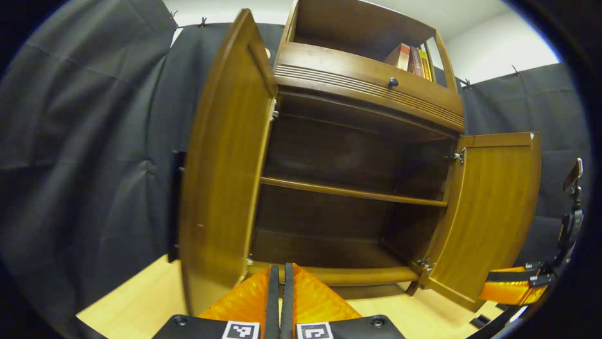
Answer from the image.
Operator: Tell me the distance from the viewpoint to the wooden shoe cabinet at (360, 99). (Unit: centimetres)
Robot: 44.5 centimetres
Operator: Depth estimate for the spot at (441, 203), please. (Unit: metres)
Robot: 0.496 metres
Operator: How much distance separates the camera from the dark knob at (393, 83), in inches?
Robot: 17.3 inches
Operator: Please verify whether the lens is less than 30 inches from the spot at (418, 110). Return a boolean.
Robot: true
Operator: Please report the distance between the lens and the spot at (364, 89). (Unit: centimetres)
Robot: 44.8 centimetres
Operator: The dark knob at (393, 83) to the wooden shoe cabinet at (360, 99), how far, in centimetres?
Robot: 11.2 centimetres
